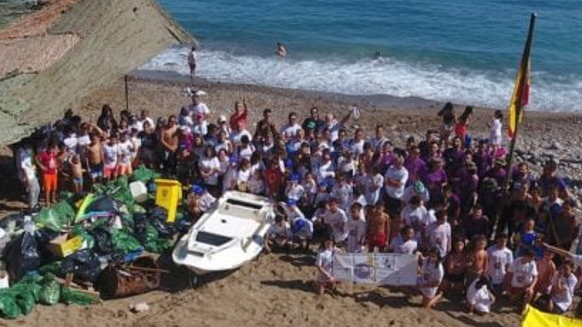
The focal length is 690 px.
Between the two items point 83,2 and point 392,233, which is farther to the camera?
point 83,2

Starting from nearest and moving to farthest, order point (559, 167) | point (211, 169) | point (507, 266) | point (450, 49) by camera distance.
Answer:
point (507, 266), point (211, 169), point (559, 167), point (450, 49)

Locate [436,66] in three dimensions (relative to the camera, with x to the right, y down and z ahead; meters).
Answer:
(6.35, -4.27, 30.65)

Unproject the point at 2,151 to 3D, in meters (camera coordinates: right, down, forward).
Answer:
(-7.16, -0.30, 16.90)

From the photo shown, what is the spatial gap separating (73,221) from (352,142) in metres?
5.68

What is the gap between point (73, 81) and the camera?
13.0 metres

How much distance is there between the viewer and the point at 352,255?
36.5ft

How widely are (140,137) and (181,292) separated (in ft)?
16.5

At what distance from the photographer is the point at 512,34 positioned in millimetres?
34949

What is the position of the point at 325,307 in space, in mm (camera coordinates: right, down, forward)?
(530, 2251, 10778)

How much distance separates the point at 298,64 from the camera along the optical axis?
30.9 meters

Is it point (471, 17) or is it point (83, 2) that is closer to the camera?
point (83, 2)

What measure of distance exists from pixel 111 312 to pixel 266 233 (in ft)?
10.4

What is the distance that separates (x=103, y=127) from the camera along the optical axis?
15339mm

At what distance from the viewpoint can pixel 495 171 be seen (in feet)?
41.1

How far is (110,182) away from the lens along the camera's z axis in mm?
13733

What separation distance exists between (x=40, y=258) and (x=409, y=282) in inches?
235

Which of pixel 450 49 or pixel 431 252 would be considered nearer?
pixel 431 252

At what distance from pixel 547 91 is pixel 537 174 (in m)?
11.6

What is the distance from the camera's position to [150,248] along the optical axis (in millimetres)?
12071

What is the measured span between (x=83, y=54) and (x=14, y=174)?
12.5 feet

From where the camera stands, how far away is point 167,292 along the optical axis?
11.2m

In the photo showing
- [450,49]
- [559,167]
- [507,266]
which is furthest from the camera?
[450,49]
